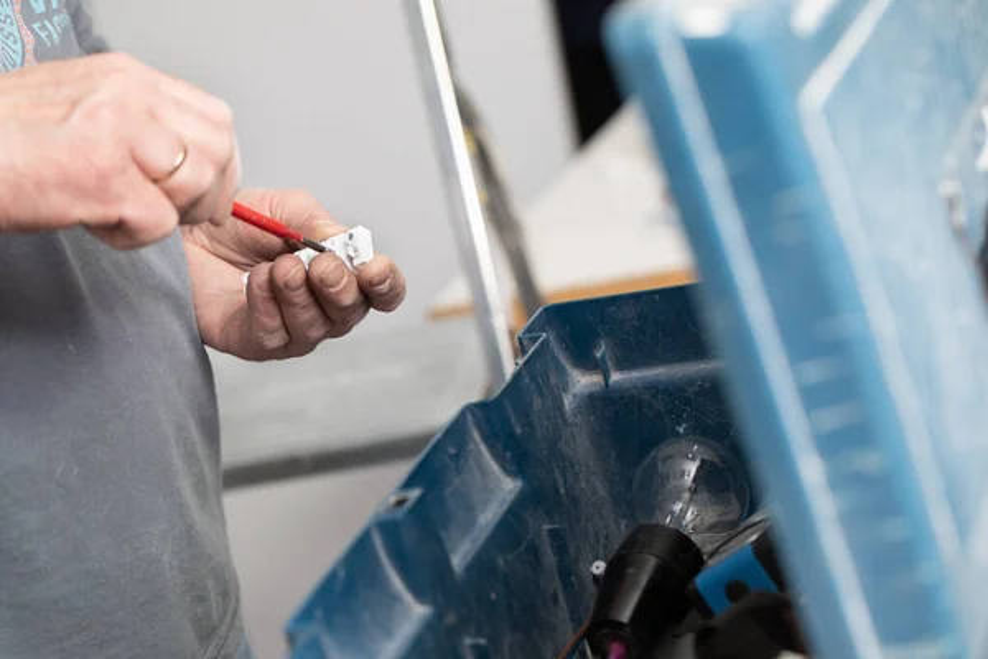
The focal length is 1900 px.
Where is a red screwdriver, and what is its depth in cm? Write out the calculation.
Position in the image: (272, 226)
Endpoints: (234, 208), (325, 251)
Span in the image = sqrt((325 - 234)^2 + (251 - 208)^2) = 101 px
Real span ≈ 5.2 cm
Distance from the camera = focal length * real span / span in the image = 1900 * 5.2 / 101 = 97.8 cm
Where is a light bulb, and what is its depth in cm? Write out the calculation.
Position in the image: (692, 490)
Endpoints: (638, 468), (746, 511)
Span in the image = sqrt((746 - 638)^2 + (511 - 468)^2) = 116 px
Real span ≈ 5.5 cm
Distance from the camera = focal length * real span / span in the image = 1900 * 5.5 / 116 = 90.1 cm
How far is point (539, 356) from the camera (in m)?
0.873
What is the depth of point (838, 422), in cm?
62.3
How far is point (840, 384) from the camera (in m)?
0.622
